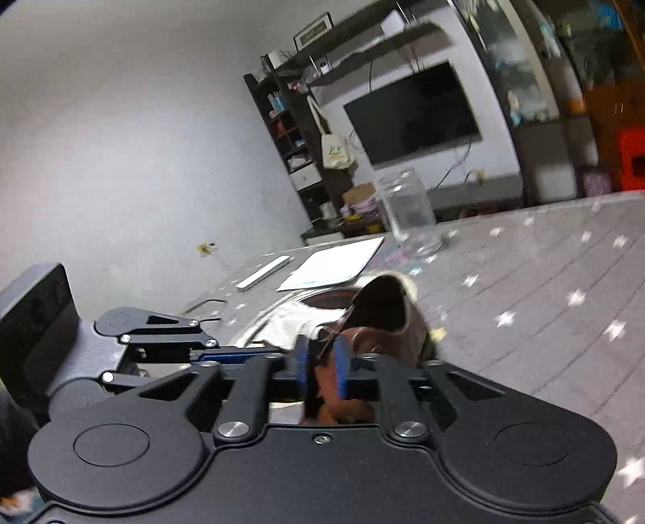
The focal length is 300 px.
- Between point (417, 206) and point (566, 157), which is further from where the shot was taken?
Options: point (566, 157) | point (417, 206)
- point (566, 157)
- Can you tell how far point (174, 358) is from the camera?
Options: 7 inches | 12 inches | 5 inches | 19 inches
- 7 inches
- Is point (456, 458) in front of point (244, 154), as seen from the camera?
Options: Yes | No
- Yes
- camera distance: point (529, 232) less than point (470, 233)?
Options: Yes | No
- Yes
